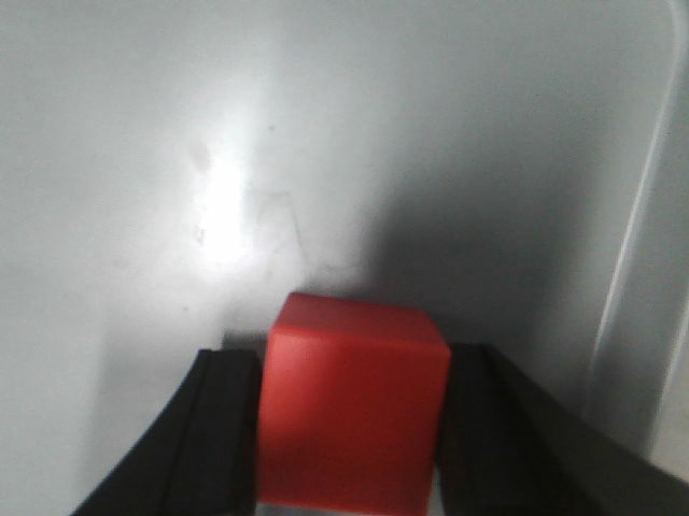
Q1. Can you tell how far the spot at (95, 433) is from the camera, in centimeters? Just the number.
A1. 13.0

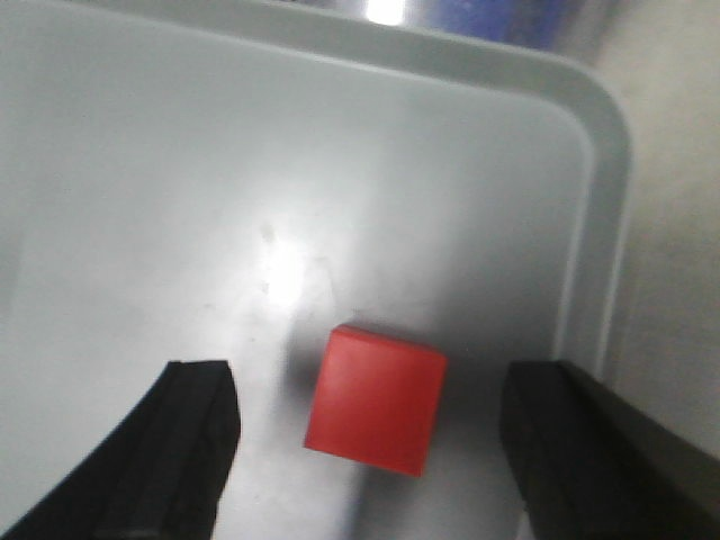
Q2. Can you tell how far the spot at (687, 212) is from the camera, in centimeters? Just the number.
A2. 20.8

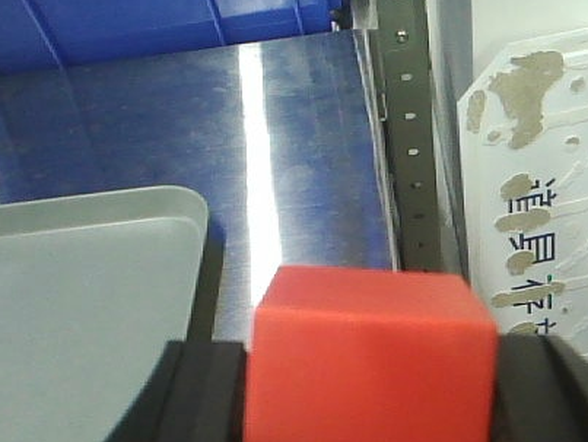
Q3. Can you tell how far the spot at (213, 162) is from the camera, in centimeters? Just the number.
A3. 46.5

